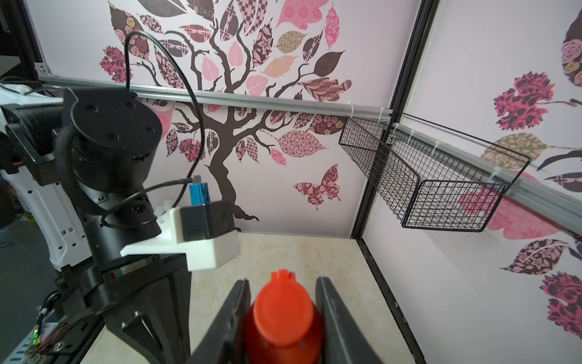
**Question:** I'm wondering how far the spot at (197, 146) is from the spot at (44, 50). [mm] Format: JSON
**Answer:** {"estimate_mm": 430}

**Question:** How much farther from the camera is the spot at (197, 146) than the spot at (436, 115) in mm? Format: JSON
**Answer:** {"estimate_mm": 174}

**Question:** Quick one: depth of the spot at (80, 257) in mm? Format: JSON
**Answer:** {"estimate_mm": 408}

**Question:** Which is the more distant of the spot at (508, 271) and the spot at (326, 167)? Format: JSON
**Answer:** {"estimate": "spot at (326, 167)"}

